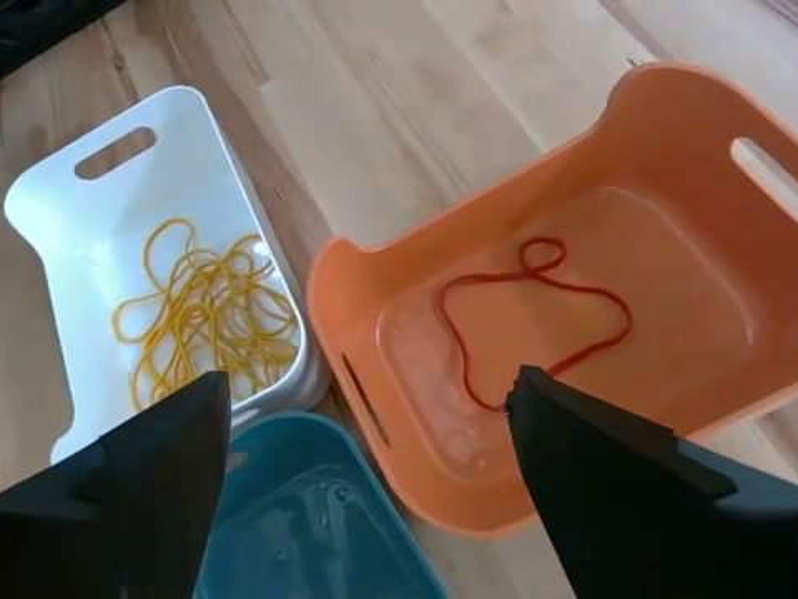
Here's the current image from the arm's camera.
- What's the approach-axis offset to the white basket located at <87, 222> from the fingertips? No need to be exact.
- 27 cm.
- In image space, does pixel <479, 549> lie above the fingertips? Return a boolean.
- False.
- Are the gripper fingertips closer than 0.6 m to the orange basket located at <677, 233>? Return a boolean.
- True
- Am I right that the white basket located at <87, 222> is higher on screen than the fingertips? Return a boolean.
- True.
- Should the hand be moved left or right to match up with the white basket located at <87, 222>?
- Left.
